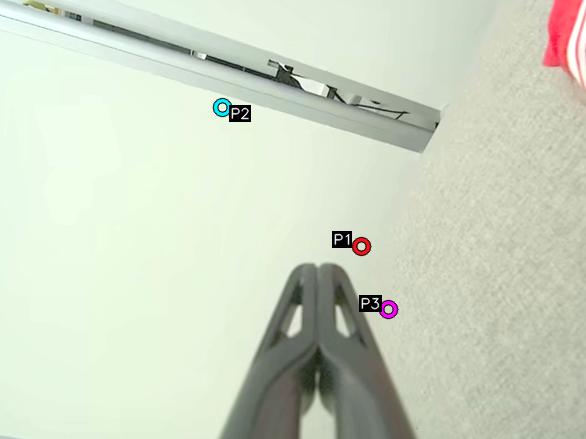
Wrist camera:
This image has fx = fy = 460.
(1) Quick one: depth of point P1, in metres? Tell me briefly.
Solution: Estimated at 0.804 m.
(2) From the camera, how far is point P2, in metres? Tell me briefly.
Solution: 0.695 m from the camera.
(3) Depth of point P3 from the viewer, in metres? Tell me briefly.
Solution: It's about 0.357 m away.
